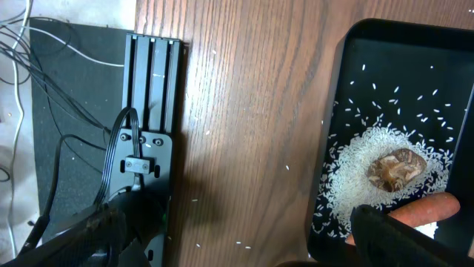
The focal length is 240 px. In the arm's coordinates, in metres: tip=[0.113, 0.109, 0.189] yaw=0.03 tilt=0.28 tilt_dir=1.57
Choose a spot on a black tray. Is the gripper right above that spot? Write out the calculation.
Black tray: pixel (417, 56)
Where the gripper would land: (237, 132)
Error right in the picture ≈ 0.206 m
Error up in the picture ≈ 0.090 m
Picture right, in the arm's axes = (cos(yaw), sin(yaw)) = (cos(0.03), sin(0.03)) = (1.000, 0.030)
Picture up, in the arm's axes = (-sin(yaw), cos(yaw)) = (-0.030, 1.000)
Move = error right × picture right + error up × picture up = 0.206 × (1.000, 0.030) + 0.090 × (-0.030, 1.000) = (0.203, 0.096) m
New position = tip + move = (0.113, 0.109) + (0.203, 0.096) = (0.316, 0.205) m
Length of the move = √(0.203² + 0.096²) = 0.225 m
Lined up (within 0.02 m)? 0.225 ≥ 0.02, so no
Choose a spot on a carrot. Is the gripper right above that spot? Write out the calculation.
Carrot: pixel (437, 207)
Where the gripper would land: (237, 132)
Error right in the picture ≈ 0.234 m
Error up in the picture ≈ -0.081 m
Picture right, in the arm's axes = (cos(yaw), sin(yaw)) = (cos(0.03), sin(0.03)) = (1.000, 0.030)
Picture up, in the arm's axes = (-sin(yaw), cos(yaw)) = (-0.030, 1.000)
Move = error right × picture right + error up × picture up = 0.234 × (1.000, 0.030) + (-0.081) × (-0.030, 1.000) = (0.236, -0.074) m
New position = tip + move = (0.113, 0.109) + (0.236, -0.074) = (0.349, 0.035) m
Length of the move = √(0.236² + (-0.074)²) = 0.247 m
Lined up (within 0.02 m)? 0.247 ≥ 0.02, so no
